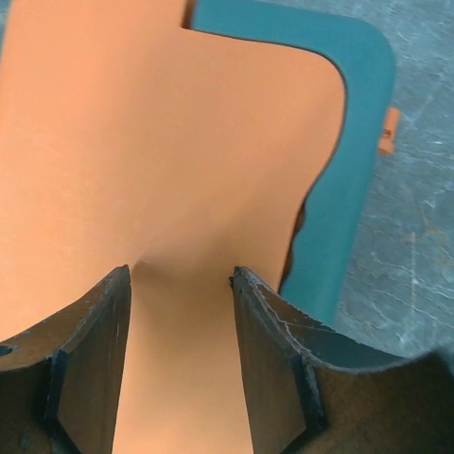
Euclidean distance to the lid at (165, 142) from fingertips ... 1.9in.
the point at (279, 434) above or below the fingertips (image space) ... Below.
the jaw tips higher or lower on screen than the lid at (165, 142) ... Lower.
